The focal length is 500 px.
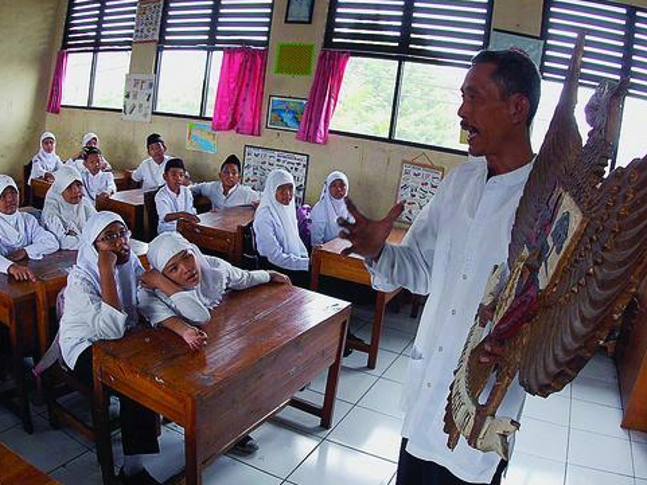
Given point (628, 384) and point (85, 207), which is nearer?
point (628, 384)

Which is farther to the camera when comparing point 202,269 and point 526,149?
point 202,269

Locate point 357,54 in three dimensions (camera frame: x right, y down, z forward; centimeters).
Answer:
(34, -190, 505)

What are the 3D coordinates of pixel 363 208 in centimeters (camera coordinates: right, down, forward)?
(42, -35, 518)

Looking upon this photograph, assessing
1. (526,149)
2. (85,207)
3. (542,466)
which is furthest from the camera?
(85,207)

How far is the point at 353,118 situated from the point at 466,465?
14.6 feet

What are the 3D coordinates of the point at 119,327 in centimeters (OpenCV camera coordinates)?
(-81, 34, 202)

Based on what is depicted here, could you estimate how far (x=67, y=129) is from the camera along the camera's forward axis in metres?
7.95

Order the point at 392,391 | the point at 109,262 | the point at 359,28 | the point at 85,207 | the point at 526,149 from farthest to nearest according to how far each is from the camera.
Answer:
1. the point at 359,28
2. the point at 85,207
3. the point at 392,391
4. the point at 109,262
5. the point at 526,149

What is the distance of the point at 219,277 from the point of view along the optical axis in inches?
97.3

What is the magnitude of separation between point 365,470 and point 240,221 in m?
2.44

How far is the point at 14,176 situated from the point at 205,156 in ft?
14.0

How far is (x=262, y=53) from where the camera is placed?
18.5 ft

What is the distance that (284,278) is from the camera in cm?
276

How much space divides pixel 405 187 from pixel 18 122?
671 cm

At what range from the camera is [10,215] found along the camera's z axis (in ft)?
10.6

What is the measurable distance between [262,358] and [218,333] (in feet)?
0.84

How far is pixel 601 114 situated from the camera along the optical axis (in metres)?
0.58

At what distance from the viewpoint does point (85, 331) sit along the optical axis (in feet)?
7.21

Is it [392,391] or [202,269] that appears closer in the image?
[202,269]

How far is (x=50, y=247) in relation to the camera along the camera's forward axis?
3.18 m

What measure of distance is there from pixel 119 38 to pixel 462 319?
293 inches

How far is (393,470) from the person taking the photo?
248cm
